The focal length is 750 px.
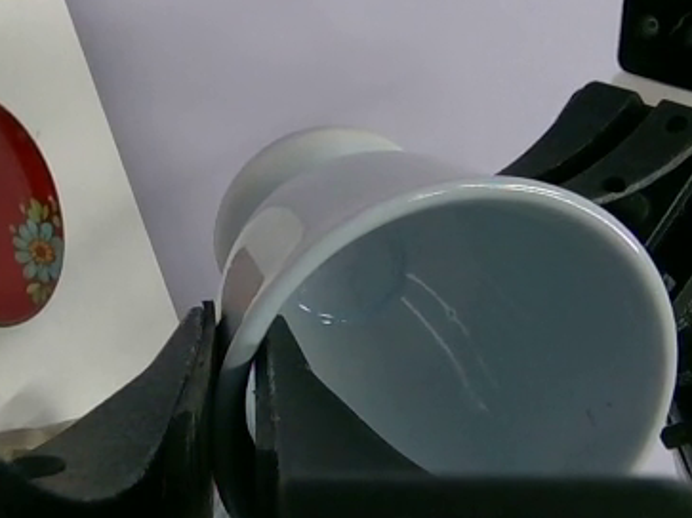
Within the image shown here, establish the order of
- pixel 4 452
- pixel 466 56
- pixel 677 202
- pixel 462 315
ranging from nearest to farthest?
pixel 462 315 → pixel 677 202 → pixel 4 452 → pixel 466 56

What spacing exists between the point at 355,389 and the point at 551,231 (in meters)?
0.065

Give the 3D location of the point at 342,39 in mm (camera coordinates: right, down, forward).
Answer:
(-4, -200, 673)

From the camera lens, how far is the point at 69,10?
68.8 cm

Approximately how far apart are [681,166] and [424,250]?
0.382 feet

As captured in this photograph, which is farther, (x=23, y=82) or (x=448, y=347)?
(x=23, y=82)

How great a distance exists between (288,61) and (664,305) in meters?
0.581

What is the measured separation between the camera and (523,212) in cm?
14.9

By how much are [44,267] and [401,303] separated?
40.4 centimetres

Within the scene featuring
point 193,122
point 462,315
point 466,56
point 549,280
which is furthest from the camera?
point 193,122

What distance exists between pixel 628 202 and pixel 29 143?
0.433m

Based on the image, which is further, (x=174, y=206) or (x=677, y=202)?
(x=174, y=206)

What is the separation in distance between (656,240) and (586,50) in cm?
44.6

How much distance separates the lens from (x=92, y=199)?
2.063 feet

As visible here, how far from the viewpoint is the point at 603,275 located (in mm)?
152

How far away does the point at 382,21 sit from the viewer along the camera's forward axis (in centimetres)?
66.4

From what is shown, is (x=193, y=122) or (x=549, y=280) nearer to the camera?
(x=549, y=280)

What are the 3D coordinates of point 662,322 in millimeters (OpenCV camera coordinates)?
(60, 12, 150)

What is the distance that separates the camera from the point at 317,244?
0.117 m

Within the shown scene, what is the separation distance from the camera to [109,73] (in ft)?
2.319

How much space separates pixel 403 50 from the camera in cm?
67.0

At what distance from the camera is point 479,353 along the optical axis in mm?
182

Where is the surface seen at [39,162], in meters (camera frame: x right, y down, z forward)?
(-0.229, -0.072, 0.534)
